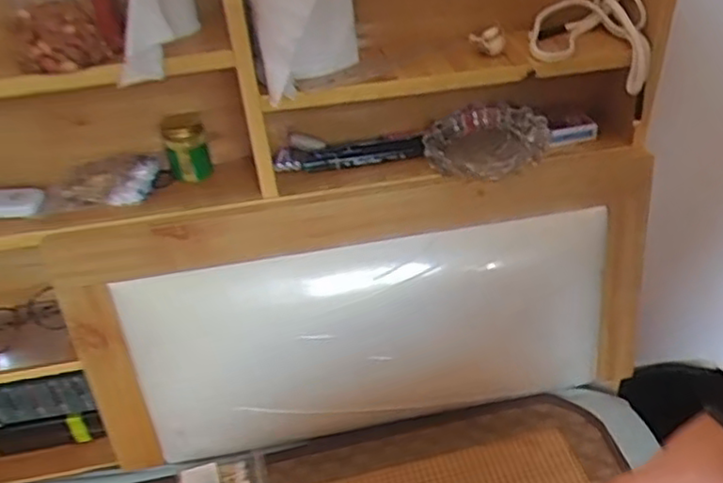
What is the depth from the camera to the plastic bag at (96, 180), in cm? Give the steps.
Edges: (48, 189), (159, 179)
Real size across the line of sight ≈ 11.6 cm
Size in the image = √((159 − 48)² + (189 − 179)²) = 111 px
Focal length ≈ 670 px
Distance from the camera = focal length × real size / size in the image = 670 × 11.6 / 111 = 70.0 cm
